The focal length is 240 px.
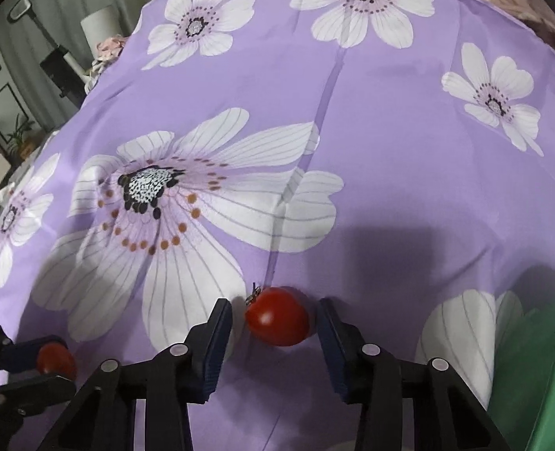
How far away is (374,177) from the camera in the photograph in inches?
6.38

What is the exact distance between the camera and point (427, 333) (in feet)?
0.298

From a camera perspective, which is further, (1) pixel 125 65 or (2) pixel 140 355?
(1) pixel 125 65

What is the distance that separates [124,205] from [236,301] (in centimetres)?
10.4

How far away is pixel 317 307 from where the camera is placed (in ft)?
0.361

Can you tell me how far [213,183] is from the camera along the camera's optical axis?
142 millimetres

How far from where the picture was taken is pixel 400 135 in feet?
0.631

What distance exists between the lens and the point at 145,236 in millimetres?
144

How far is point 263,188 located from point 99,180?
0.129m

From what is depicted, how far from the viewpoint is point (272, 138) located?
7.69 inches

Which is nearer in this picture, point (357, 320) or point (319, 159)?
point (357, 320)

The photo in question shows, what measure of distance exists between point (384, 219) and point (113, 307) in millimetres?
176

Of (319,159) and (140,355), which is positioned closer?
(140,355)

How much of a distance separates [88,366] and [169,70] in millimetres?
432

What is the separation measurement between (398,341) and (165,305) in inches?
5.10

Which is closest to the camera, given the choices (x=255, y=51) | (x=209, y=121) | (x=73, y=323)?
(x=73, y=323)

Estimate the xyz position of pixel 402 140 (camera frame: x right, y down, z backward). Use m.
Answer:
(0.113, -0.078, -0.188)

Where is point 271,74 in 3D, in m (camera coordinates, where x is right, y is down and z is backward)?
(-0.007, -0.198, -0.271)

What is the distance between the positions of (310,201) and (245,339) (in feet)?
0.265

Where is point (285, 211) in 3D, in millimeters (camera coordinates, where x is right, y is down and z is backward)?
(4, -7, -123)

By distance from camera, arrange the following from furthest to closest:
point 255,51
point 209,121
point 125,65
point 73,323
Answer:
point 125,65 > point 255,51 > point 209,121 > point 73,323

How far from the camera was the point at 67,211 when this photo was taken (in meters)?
0.177

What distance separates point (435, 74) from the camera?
276 millimetres
